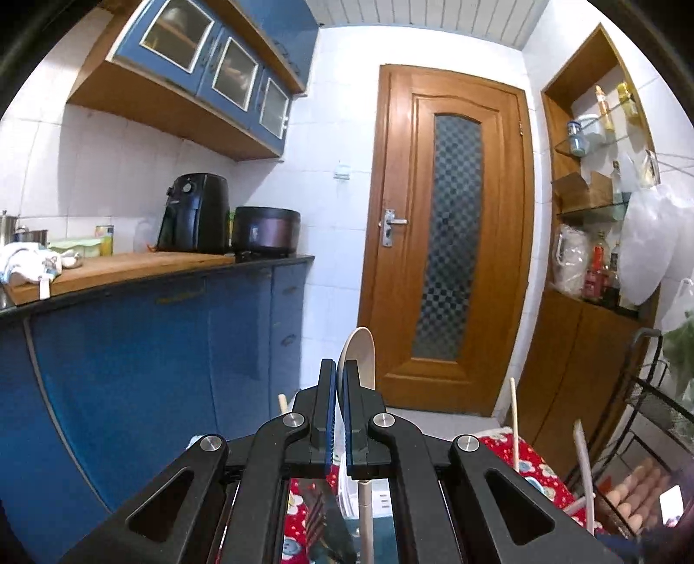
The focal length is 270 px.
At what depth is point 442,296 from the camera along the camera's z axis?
1.276 m

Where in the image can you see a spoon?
[359,355]

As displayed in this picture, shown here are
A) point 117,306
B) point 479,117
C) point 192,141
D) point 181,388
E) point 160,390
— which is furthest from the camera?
point 479,117

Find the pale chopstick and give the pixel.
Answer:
(584, 469)

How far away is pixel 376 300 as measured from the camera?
1.331m

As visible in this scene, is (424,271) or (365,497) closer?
(365,497)

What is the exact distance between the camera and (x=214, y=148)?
109.6cm

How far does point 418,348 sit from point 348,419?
1341 mm

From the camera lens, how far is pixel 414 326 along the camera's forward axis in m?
1.320

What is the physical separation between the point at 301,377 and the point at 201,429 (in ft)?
3.055

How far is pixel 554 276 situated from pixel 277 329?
128.6 cm

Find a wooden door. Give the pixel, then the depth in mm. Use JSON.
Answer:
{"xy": [451, 243], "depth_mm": 1222}

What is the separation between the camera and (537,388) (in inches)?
36.56

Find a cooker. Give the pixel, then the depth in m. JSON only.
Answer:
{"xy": [266, 232], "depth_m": 1.080}

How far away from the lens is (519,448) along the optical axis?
34.1 centimetres

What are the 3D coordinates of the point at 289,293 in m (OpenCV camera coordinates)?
(-0.235, -0.016, 1.196)

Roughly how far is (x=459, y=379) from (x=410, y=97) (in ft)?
5.085

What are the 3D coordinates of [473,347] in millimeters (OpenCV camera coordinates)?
(694, 265, 1277)

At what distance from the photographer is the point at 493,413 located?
4.283 ft

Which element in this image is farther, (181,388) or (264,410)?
(264,410)

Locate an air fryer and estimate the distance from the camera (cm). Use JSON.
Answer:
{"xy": [195, 212], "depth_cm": 75.3}

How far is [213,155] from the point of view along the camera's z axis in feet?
3.766
